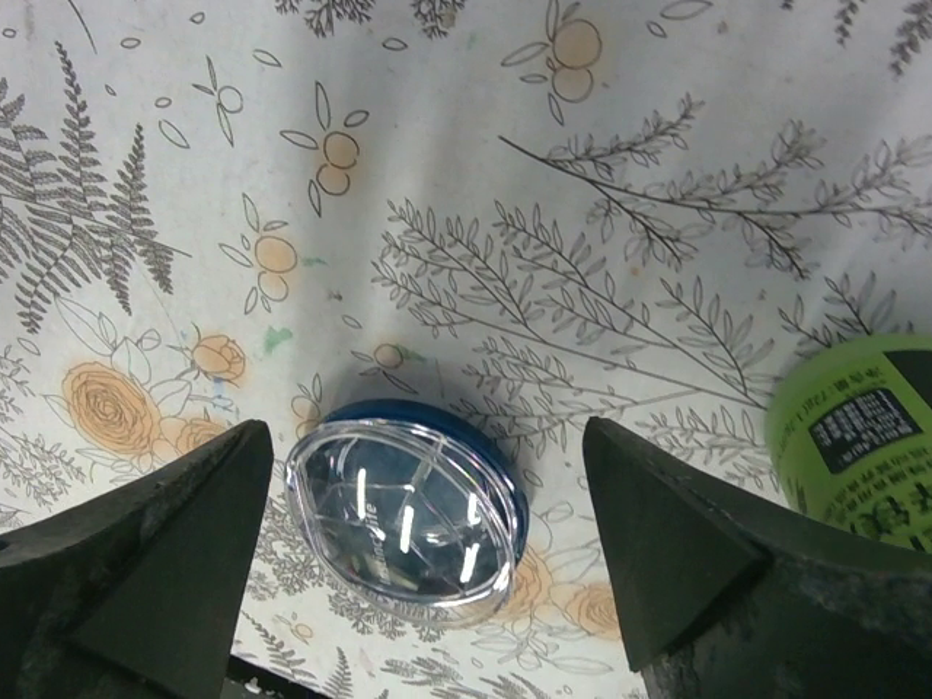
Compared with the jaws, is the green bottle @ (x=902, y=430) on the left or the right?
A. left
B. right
B.
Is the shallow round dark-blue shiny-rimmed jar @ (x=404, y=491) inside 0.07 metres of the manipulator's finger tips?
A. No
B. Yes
B.
